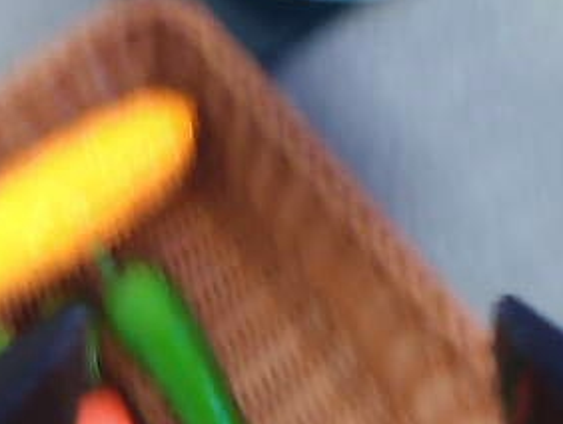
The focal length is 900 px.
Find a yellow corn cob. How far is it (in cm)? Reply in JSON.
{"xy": [66, 197], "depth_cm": 38.5}
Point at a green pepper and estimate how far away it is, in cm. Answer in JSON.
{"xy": [150, 317], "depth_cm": 37.2}
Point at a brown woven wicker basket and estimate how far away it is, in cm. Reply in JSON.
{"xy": [360, 371], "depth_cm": 38.9}
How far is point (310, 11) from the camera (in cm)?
47.2
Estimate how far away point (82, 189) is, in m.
0.387
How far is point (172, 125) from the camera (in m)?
0.406
